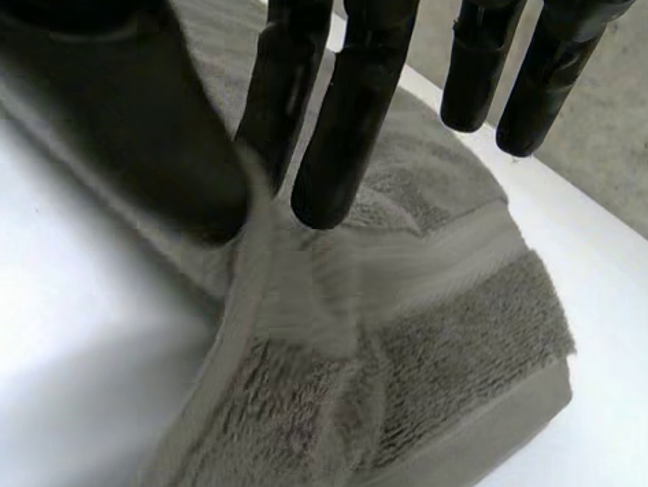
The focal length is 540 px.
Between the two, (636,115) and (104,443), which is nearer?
(104,443)

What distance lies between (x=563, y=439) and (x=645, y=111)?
411 mm

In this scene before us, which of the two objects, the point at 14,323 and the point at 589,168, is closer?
the point at 14,323

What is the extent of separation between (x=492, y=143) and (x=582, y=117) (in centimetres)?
10.2

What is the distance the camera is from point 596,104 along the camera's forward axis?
600 mm

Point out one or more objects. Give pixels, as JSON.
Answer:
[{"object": "towel", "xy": [393, 397]}]

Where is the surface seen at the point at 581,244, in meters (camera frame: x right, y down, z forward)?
(0.241, 0.002, 0.510)

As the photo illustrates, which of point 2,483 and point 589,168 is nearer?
point 2,483

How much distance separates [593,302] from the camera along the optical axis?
441 mm

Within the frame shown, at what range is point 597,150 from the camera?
60.6 centimetres

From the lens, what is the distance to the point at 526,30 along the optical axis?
0.632 metres

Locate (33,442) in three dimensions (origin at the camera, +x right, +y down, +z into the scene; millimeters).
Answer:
(-113, 77, 201)

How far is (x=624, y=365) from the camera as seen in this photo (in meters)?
0.391

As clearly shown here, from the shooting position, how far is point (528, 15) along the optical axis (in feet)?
2.062

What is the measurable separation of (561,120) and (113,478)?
1.949 feet

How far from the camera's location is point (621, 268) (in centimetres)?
50.8

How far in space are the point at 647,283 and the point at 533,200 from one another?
12.7 centimetres

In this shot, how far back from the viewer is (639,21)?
0.565m
